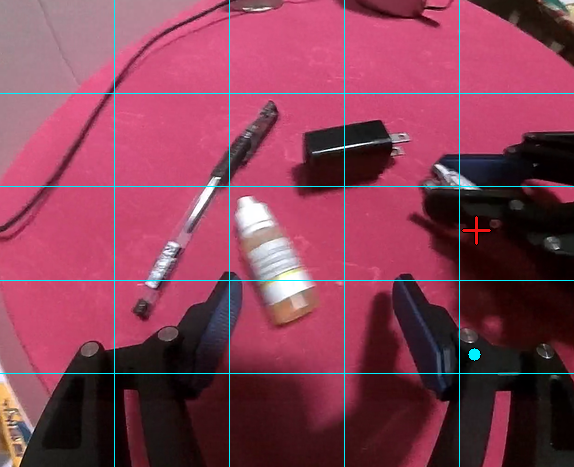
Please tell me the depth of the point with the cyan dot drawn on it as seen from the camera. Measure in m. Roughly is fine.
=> 0.06 m
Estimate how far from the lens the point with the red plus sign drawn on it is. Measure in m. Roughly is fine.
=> 0.14 m
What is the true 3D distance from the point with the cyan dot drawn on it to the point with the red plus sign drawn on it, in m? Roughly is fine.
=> 0.10 m
